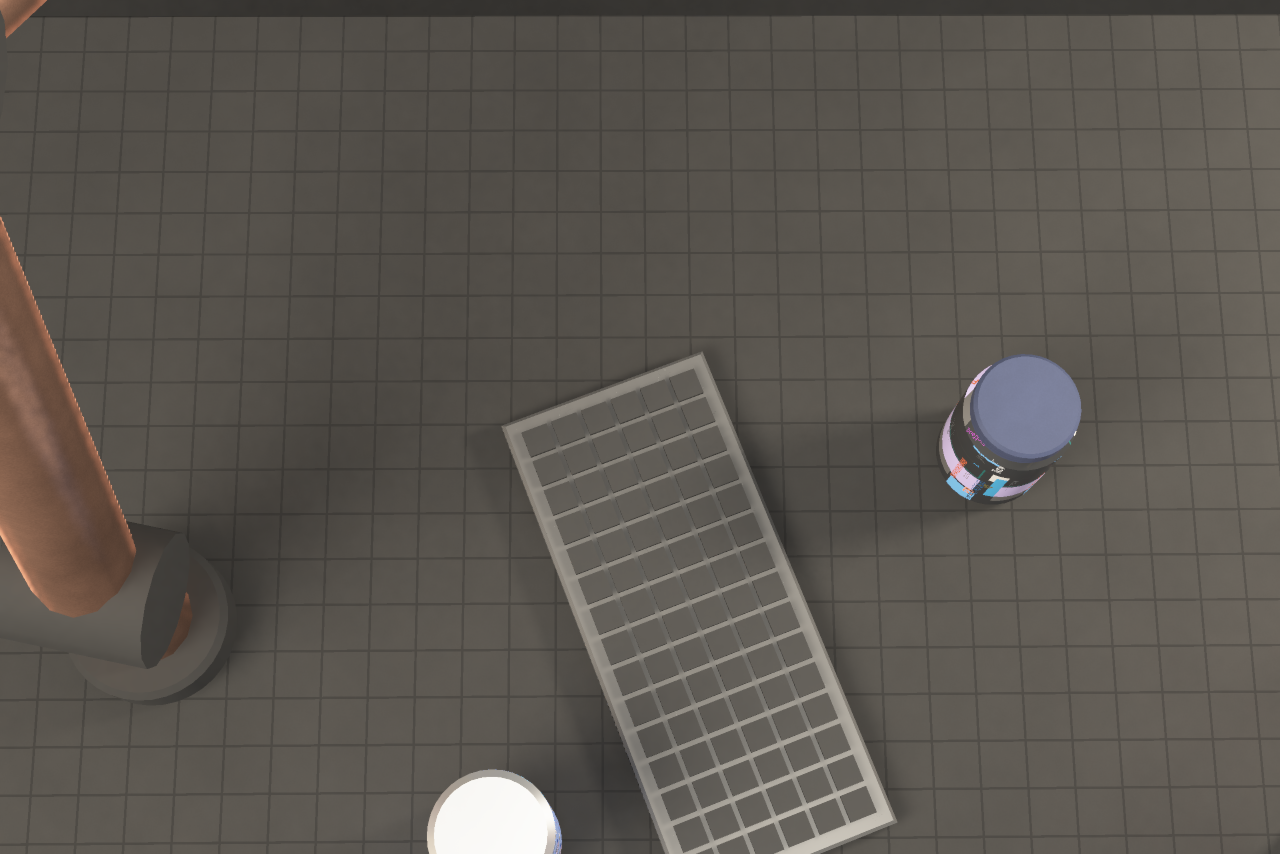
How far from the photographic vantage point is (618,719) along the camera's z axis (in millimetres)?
1079

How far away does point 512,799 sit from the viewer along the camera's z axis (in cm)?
96.0

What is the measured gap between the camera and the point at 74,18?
1200 millimetres

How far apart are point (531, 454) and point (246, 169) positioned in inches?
10.33

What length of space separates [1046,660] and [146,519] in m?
0.542

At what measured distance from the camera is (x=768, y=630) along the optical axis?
1093 mm

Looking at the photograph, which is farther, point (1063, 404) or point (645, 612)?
point (645, 612)

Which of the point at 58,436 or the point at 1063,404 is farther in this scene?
the point at 1063,404

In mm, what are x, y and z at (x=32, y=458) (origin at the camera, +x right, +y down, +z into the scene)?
(-257, 13, 790)

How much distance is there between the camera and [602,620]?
1.090 m

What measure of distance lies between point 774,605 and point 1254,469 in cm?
30.7

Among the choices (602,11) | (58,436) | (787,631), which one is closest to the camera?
(58,436)

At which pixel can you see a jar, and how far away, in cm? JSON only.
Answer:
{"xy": [1008, 429], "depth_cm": 101.9}

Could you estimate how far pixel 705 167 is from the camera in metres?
1.180

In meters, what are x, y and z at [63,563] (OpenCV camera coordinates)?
(-0.270, 0.064, 0.877)

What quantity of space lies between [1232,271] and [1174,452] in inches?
4.91

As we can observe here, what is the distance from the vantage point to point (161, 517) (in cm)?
111.9

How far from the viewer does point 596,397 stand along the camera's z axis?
1127mm
